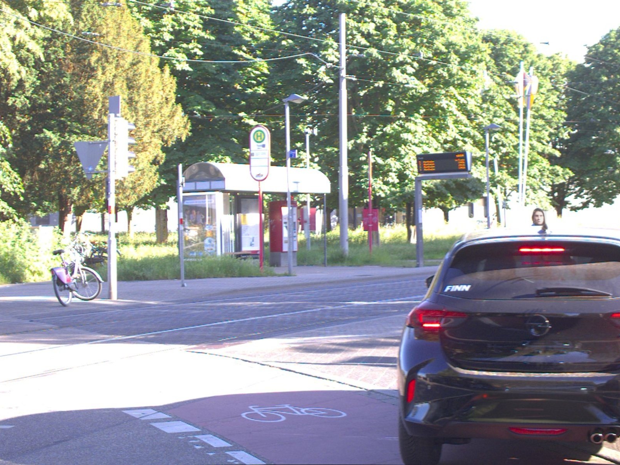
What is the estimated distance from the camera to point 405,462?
24.9 ft

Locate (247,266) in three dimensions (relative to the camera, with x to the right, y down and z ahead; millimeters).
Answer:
(-1543, 844, 32714)

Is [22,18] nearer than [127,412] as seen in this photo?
No

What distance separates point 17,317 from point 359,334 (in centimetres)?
658

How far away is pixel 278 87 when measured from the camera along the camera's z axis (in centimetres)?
6307

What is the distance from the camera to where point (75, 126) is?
41290 millimetres

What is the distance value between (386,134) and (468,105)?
24.2ft

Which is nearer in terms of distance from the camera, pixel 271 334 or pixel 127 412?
pixel 127 412

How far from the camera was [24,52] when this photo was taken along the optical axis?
38705 mm

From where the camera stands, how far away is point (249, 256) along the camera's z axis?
33.1 metres

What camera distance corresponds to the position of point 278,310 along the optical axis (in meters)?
21.9

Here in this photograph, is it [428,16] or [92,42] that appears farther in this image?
[428,16]

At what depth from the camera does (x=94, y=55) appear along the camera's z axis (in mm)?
40979

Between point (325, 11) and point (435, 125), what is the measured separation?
660 centimetres

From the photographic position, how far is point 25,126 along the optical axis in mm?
41493

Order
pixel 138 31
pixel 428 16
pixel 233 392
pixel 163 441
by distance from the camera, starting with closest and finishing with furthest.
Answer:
1. pixel 163 441
2. pixel 233 392
3. pixel 138 31
4. pixel 428 16

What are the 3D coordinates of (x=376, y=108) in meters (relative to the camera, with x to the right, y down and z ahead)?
(2.60, -4.84, 52.03)

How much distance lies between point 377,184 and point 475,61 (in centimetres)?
615

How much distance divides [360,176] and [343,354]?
38571 mm

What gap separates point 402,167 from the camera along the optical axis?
5324 cm

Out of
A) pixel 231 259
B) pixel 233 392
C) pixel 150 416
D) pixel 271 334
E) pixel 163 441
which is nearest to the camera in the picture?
pixel 163 441

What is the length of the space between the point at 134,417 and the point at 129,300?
14.0 meters

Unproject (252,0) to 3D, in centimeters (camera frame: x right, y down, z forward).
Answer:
(-259, -1037, 5975)
